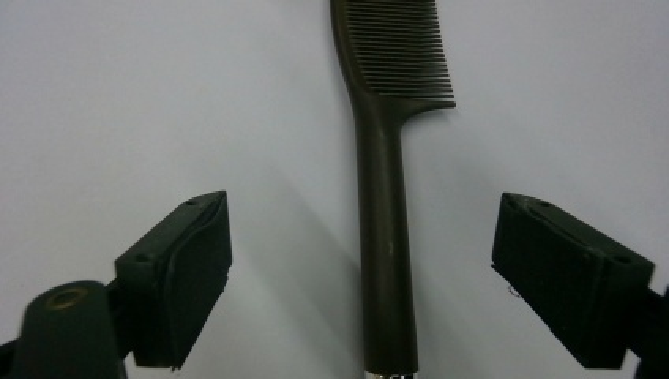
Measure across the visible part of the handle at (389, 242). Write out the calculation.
Actual size ≈ 1.7 cm
Opposite edges: (361, 244), (407, 242)
Apparent size = sqrt((407 - 361)^2 + (244 - 242)^2) = 46 px
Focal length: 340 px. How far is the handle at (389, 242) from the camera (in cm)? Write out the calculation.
Depth = focal length * actual size / apparent size = 340 * 1.7 / 46 = 12.6 cm
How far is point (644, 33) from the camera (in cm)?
16.5
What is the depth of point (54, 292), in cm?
6.0
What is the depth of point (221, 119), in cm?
15.3
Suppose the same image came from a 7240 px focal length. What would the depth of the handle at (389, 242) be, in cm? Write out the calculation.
Depth = focal length * actual size / apparent size = 7240 * 1.7 / 46 = 267.6 cm
